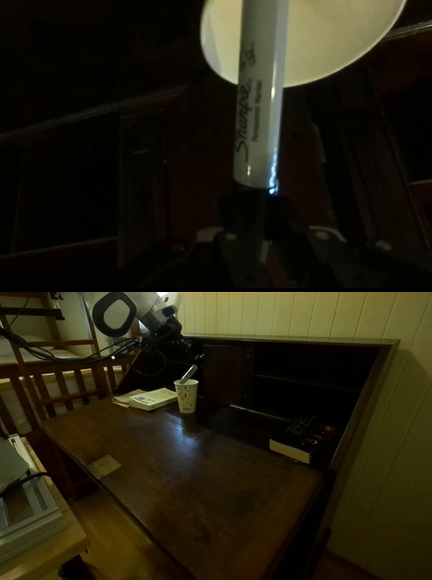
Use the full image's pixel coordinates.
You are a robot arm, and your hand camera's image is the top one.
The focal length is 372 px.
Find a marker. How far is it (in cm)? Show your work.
Location: (262, 91)
Opposite edges: (238, 87), (283, 90)
Span in pixels = sqrt((283 - 238)^2 + (90 - 87)^2) = 45 px
Actual span ≈ 1.7 cm
Depth = focal length * actual span / span in pixels = 372 * 1.7 / 45 = 14.1 cm
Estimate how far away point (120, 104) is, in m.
0.378
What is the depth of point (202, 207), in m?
0.324
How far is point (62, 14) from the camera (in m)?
0.283
